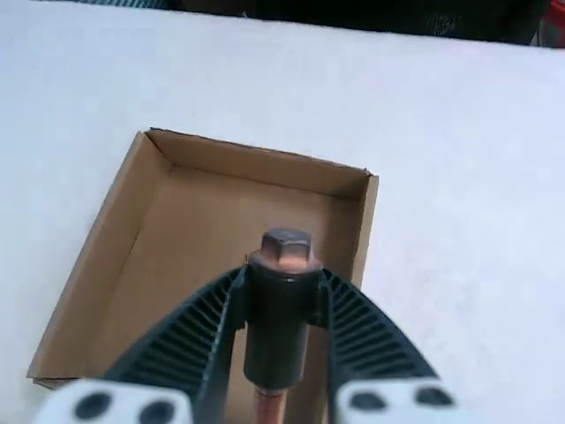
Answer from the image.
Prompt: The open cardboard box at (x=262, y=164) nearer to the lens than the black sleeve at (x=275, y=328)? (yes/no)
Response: No.

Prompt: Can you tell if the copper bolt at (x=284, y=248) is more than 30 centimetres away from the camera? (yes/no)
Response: No.

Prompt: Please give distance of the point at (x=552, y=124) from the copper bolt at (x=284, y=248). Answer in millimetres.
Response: ~274 millimetres.

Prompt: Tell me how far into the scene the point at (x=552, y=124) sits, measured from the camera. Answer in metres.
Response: ~0.295 metres.

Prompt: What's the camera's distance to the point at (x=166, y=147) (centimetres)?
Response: ~27.8 centimetres.

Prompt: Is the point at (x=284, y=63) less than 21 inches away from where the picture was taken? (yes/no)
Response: Yes.

